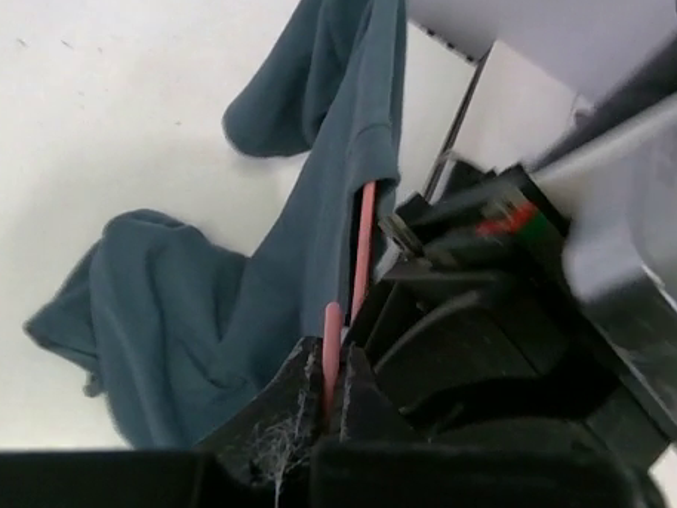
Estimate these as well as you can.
which is deeper pixel column 160, row 237 or pixel column 387, row 313
pixel column 160, row 237
Estimate depth: pixel column 110, row 265. Report lengths in inches.
18.2
whats closer to the camera pixel column 45, row 415 or pixel column 449, row 110
pixel column 45, row 415
For my depth test, please say which of pixel column 145, row 70 and pixel column 621, row 310 is the farther object.
pixel column 145, row 70
